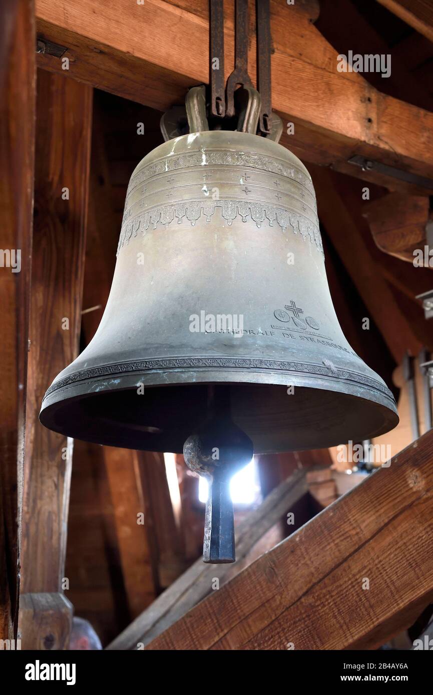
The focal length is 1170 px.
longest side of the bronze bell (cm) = 110
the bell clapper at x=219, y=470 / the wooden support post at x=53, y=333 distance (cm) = 147
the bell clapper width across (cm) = 15
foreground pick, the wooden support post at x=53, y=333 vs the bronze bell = bronze bell
